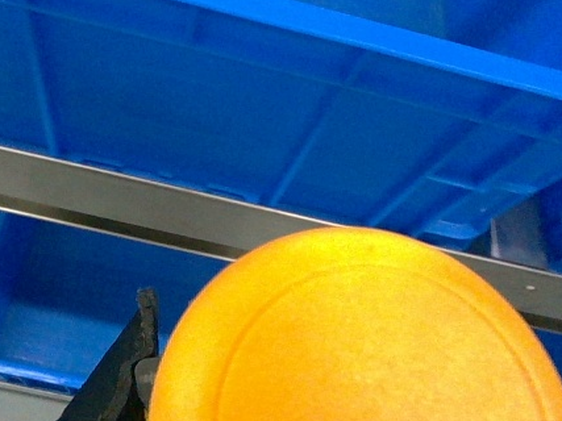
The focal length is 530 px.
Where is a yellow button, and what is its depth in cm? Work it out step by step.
Pixel: (369, 382)
Opposite edges: (158, 369), (556, 369)
Apparent size = 556 - 158 = 398 px
Actual size ≈ 5.1 cm
Distance = focal length * actual size / apparent size = 530 * 5.1 / 398 = 6.8 cm
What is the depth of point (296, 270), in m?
0.07
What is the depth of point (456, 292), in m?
0.07
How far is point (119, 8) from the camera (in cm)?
20.7
